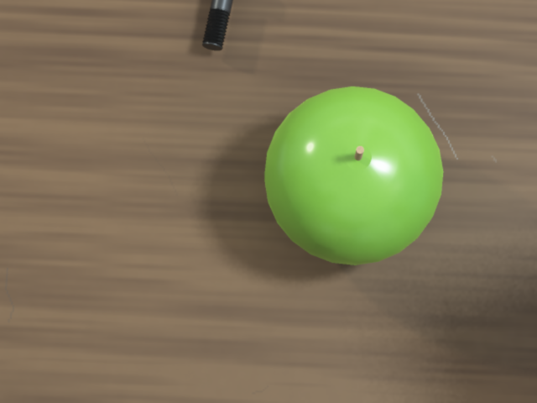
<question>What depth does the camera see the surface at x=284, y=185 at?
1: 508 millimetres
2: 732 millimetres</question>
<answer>1</answer>
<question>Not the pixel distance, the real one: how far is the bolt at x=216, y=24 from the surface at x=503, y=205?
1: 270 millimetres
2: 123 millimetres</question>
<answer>2</answer>
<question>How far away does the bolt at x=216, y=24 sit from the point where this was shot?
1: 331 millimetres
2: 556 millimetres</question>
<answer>2</answer>
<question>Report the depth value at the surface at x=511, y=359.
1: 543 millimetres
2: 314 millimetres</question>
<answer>1</answer>
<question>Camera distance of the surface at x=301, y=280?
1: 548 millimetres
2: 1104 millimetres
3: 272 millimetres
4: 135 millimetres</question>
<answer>1</answer>
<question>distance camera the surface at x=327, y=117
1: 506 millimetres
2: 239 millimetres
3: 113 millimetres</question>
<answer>1</answer>
